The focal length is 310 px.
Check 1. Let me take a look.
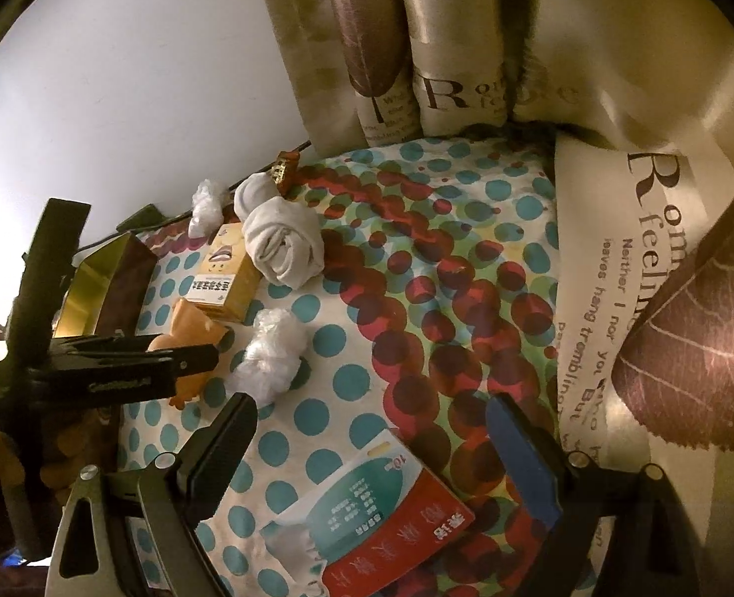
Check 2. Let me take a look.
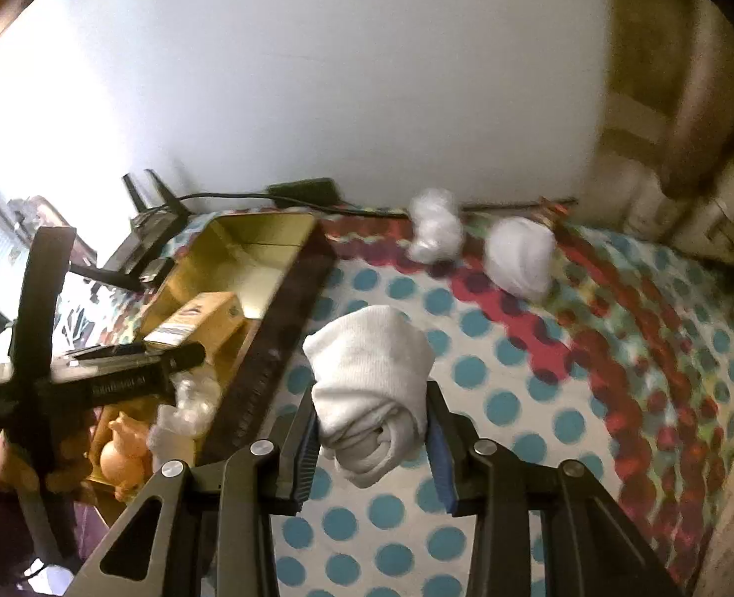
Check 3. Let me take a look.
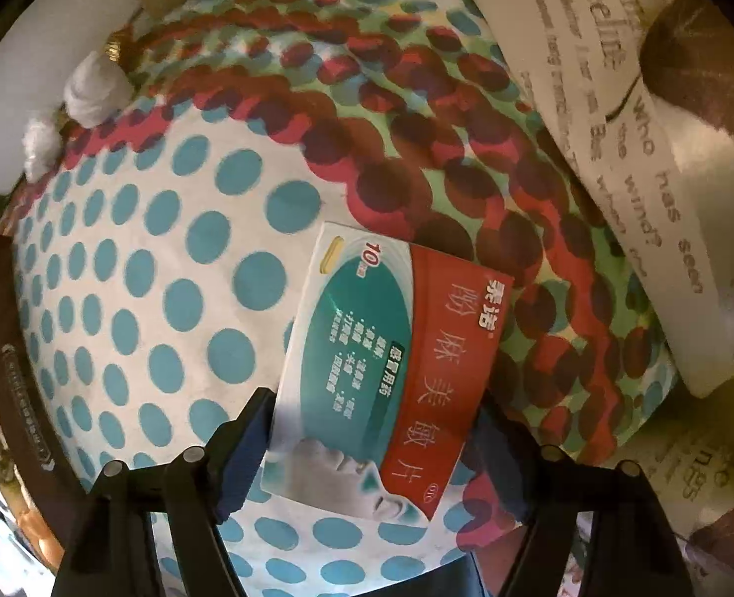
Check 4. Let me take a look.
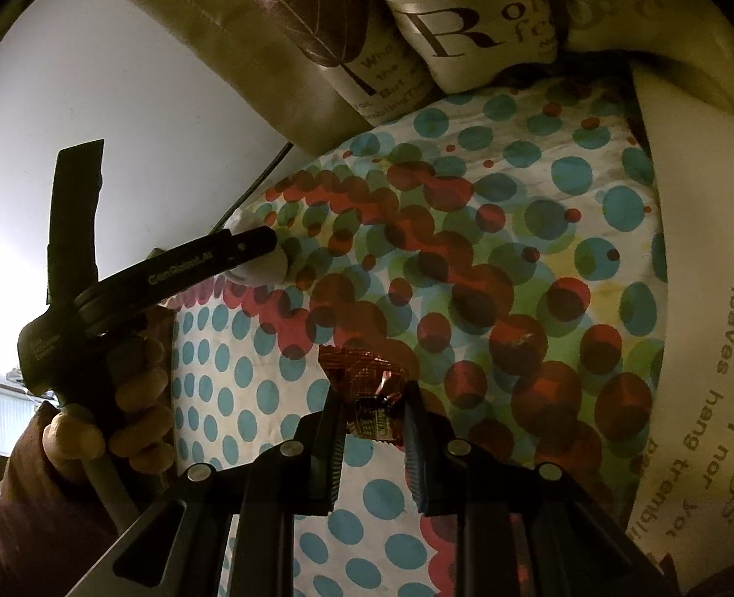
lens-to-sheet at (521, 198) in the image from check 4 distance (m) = 0.142
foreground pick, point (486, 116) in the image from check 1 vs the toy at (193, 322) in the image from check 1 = toy at (193, 322) in the image from check 1
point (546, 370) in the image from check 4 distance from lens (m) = 0.115
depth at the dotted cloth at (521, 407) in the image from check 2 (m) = 0.171
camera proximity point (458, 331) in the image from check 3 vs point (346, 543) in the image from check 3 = point (458, 331) in the image from check 3
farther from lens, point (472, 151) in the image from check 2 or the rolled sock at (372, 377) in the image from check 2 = point (472, 151) in the image from check 2
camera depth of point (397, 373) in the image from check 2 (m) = 0.101
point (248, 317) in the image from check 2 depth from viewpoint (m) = 0.272
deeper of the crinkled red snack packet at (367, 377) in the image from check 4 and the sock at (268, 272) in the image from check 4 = sock
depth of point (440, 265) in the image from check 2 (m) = 0.253
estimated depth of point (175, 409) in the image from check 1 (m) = 0.208
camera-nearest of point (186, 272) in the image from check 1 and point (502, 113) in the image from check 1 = point (502, 113) in the image from check 1
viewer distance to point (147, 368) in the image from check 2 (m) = 0.132
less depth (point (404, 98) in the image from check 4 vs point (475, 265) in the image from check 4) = point (475, 265) in the image from check 4
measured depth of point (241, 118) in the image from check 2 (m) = 0.286
